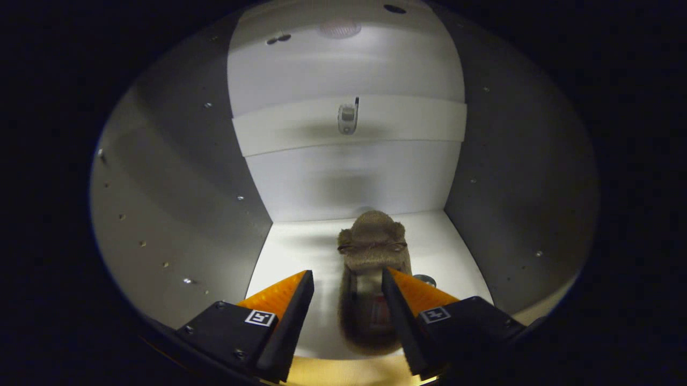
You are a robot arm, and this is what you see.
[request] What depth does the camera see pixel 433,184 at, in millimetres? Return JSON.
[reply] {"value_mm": 275}
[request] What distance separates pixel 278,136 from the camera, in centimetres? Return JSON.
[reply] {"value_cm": 21.5}
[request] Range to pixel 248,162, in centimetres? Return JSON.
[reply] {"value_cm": 23.9}
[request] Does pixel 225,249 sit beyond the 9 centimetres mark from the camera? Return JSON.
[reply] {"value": true}
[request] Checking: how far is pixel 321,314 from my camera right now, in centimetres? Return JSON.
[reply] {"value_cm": 17.2}
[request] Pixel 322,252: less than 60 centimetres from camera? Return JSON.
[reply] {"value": true}
